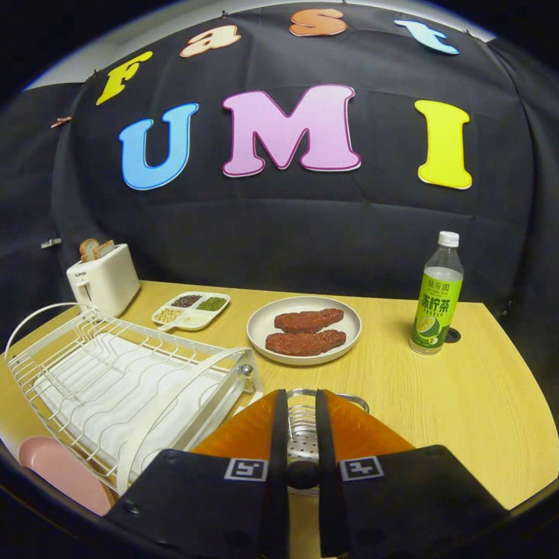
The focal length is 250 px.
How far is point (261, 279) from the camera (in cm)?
68.6
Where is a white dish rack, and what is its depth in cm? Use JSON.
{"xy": [133, 389], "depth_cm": 28.2}
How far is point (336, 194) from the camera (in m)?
0.564
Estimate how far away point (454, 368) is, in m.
0.325
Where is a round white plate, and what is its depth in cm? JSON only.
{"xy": [302, 303], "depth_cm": 51.9}
